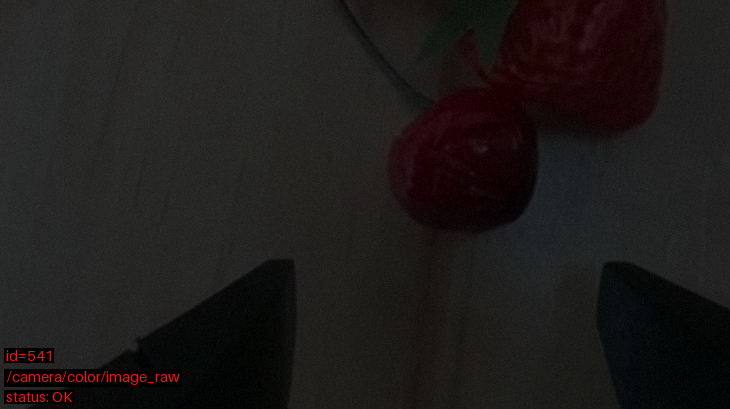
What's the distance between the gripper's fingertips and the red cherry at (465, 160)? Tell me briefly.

2.0 centimeters, roughly.

